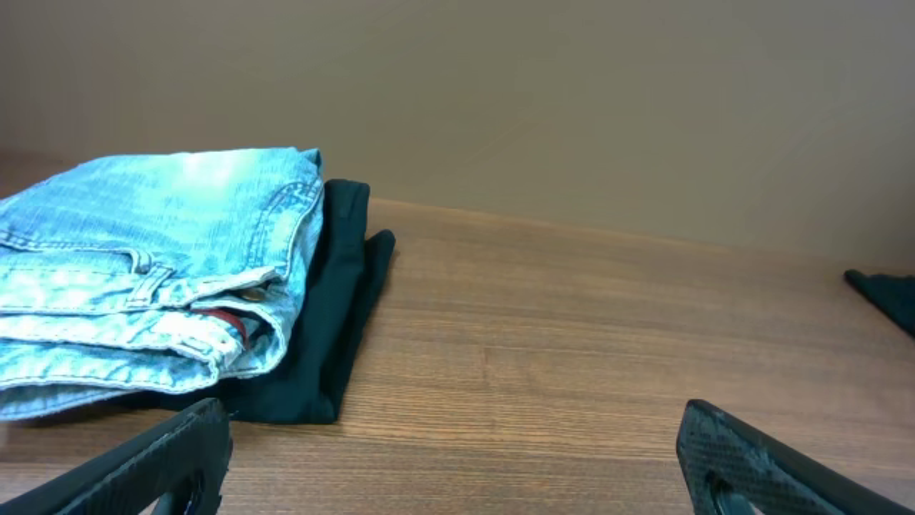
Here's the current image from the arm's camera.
Query: The dark garment near (x=293, y=395) sideways from the fingers: how far?
Result: left by 100 millimeters
Query: In the direction the gripper is pointing, how far off is the dark garment near (x=293, y=395)?
Result: 146 millimeters
